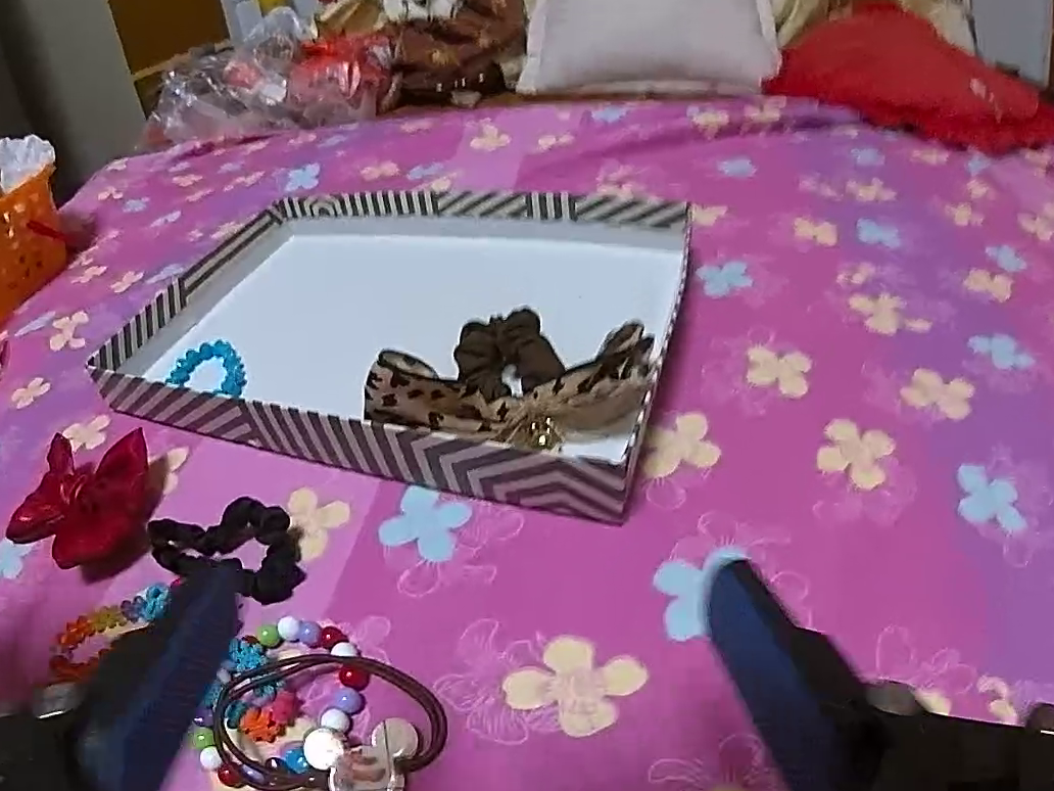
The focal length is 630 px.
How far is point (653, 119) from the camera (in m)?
0.61
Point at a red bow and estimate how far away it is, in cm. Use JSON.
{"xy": [91, 507], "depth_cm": 27.3}
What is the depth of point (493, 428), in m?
0.27
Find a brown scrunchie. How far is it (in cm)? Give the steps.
Location: (494, 345)
Endpoints: (457, 366), (549, 343)
Size in the image = √((549 − 457)² + (366 − 343)²) = 95 px
True size ≈ 4.6 cm
Distance from the camera = focal length × true size ÷ size in the image = 630 × 4.6 ÷ 95 = 30.5 cm
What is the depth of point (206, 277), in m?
0.43
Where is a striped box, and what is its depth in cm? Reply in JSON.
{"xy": [585, 489], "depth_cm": 23.2}
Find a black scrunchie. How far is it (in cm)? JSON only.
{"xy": [182, 548], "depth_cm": 25.5}
